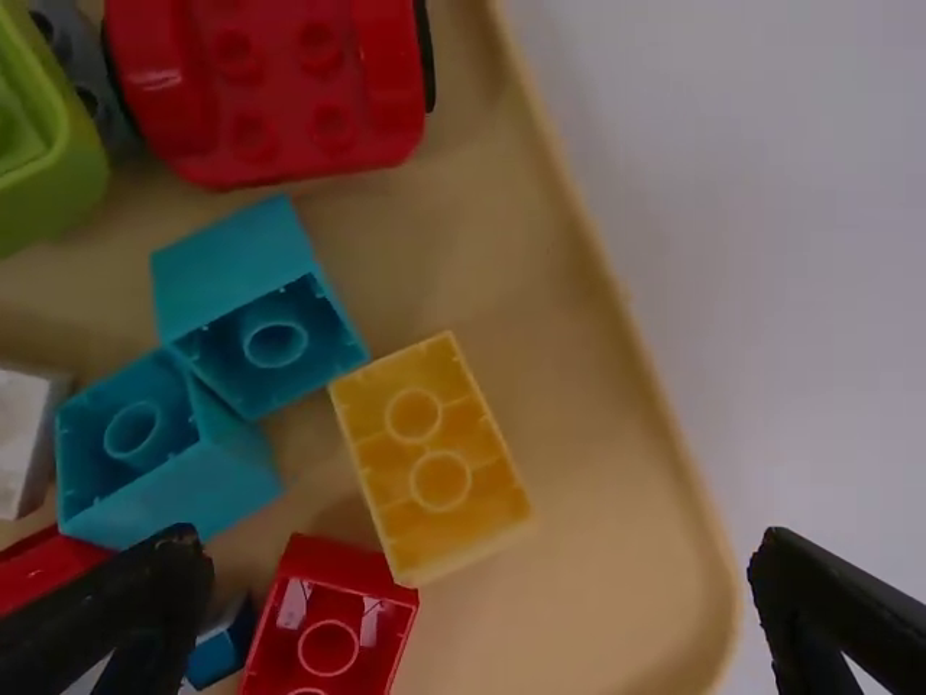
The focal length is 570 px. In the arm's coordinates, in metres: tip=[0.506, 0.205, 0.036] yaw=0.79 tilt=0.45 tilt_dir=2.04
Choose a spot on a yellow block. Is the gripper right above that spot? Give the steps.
Yellow block: at (442, 485)
Spot straight below the gripper: (462, 518)
Offset right in the image: about -0.004 m
Offset up in the image: about 0.005 m
Image right, in the arm's axes = (cos(yaw), sin(yaw)) = (cos(0.79), sin(0.79)) = (0.704, 0.710)
Image up, in the arm's axes = (-sin(yaw), cos(yaw)) = (-0.710, 0.704)
Move = offset right * image right + offset up * image up = -0.004 * (0.704, 0.710) + 0.005 * (-0.710, 0.704) = (-0.006, 0.001) m
New position = tip + move = (0.506, 0.205) + (-0.006, 0.001) = (0.500, 0.206) m
Distance to move = sqrt((-0.006)^2 + 0.001^2) = 0.006 m
Lined up (within 0.02 m)? 0.006 < 0.02, so yes
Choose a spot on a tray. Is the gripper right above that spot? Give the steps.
Tray: at (470, 239)
Spot straight below the gripper: (462, 518)
Offset right in the image: about 0.007 m
Offset up in the image: about 0.061 m
Image right, in the arm's axes = (cos(yaw), sin(yaw)) = (cos(0.79), sin(0.79)) = (0.704, 0.710)
Image up, in the arm's axes = (-sin(yaw), cos(yaw)) = (-0.710, 0.704)
Move = offset right * image right + offset up * image up = 0.007 * (0.704, 0.710) + 0.061 * (-0.710, 0.704) = (-0.038, 0.048) m
New position = tip + move = (0.506, 0.205) + (-0.038, 0.048) = (0.468, 0.253) m
Distance to move = sqrt((-0.038)^2 + 0.048^2) = 0.061 m
Lined up (within 0.02 m)? 0.061 >= 0.02, so no
